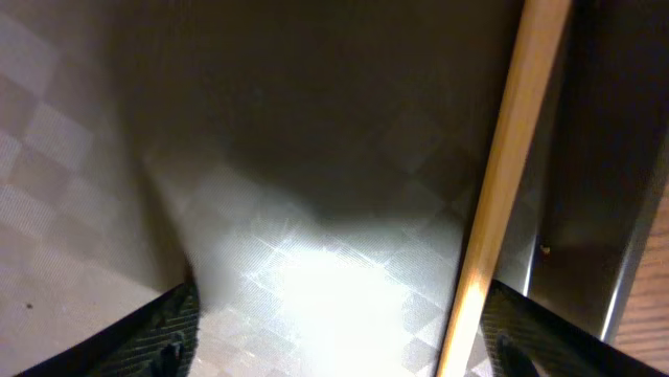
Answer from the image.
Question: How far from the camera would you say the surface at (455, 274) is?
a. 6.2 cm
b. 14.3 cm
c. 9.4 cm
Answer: c. 9.4 cm

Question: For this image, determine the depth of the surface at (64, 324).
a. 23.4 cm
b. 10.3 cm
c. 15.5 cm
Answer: b. 10.3 cm

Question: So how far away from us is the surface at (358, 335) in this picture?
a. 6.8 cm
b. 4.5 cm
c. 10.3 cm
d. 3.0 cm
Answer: c. 10.3 cm

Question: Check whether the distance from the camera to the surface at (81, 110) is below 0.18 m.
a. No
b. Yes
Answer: b. Yes

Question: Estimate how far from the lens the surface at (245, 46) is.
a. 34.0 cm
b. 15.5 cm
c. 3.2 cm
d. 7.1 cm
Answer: d. 7.1 cm

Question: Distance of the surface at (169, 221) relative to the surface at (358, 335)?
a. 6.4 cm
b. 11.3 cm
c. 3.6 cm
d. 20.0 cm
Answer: a. 6.4 cm

